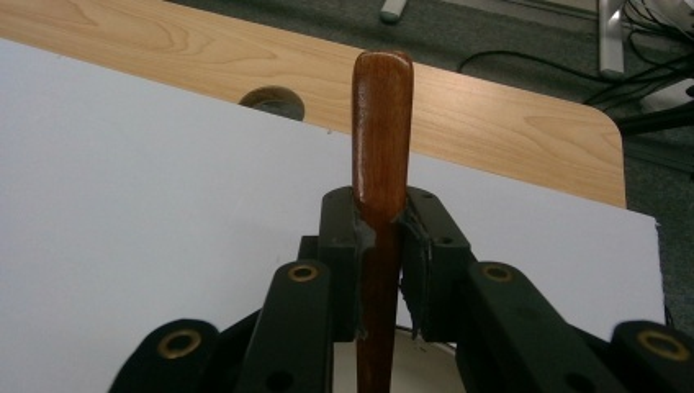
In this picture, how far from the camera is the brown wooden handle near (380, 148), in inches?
3.4 inches.
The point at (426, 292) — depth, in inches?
3.0 inches.
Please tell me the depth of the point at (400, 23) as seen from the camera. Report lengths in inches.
46.3 inches.
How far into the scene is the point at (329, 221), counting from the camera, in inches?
3.4 inches.
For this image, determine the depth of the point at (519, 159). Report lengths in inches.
9.7 inches.
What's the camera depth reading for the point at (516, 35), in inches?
46.3 inches.
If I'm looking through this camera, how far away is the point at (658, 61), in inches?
44.5 inches.
